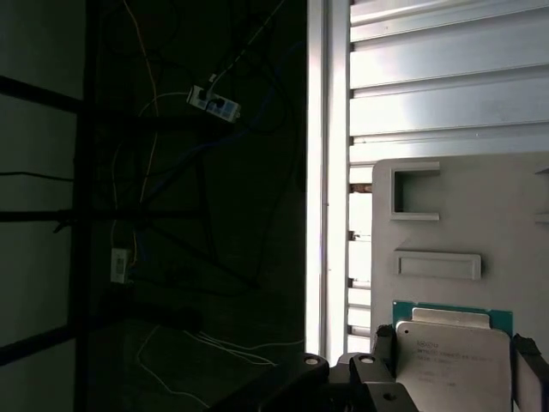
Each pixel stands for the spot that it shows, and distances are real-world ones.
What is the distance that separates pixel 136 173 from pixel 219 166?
0.362 meters

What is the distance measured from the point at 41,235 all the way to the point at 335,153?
4.473ft

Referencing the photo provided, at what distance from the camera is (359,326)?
0.845ft

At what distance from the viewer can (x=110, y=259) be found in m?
1.350

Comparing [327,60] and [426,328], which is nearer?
[426,328]

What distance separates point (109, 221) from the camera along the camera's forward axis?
1350mm

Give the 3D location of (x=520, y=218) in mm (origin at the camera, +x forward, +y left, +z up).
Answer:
(219, -161, -4)

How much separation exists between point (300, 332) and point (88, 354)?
3.065ft

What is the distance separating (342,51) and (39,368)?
61.15 inches

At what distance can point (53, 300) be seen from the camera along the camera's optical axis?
131.7 centimetres

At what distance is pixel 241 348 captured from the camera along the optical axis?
1.138 meters

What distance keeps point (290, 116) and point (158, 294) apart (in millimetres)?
807

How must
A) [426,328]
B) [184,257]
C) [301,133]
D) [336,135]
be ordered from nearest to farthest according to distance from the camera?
1. [426,328]
2. [336,135]
3. [301,133]
4. [184,257]

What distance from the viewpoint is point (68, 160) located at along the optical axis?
4.489 feet

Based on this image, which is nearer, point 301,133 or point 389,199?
point 389,199

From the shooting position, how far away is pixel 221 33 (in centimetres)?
117.9

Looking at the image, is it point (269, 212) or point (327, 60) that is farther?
point (269, 212)

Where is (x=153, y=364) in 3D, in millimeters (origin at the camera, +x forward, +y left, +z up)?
(1286, 457, -578)

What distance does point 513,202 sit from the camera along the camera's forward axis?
0.220m

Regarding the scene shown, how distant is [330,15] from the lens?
26.6 centimetres

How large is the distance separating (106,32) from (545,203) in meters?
1.614

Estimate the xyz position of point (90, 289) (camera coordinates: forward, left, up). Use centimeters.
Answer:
(138.6, 74.9, -31.6)

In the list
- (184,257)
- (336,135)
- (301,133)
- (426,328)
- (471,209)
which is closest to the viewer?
(426,328)
